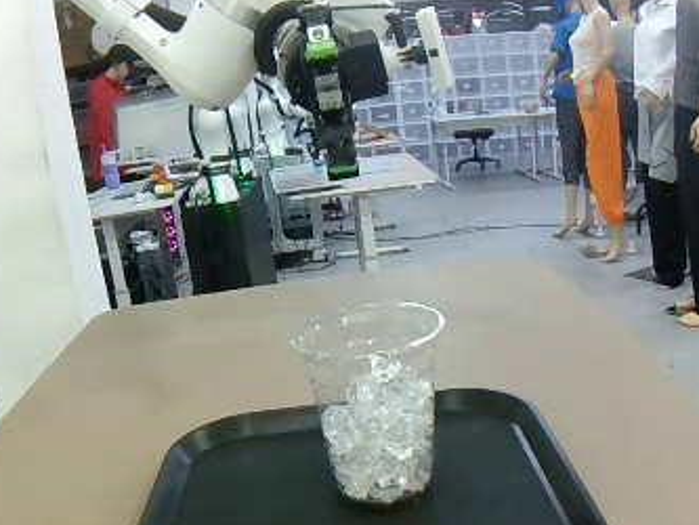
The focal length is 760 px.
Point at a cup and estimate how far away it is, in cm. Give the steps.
Position in the image: (368, 353)
Endpoints: (353, 498), (369, 305)
Apparent size = √((369 - 353)² + (498 - 305)²) = 194 px
Actual size ≈ 11.3 cm
Distance from the camera = focal length × actual size / apparent size = 760 × 11.3 / 194 = 44.3 cm
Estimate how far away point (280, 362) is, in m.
0.705
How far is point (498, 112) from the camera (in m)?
5.459
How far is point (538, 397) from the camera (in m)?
0.544
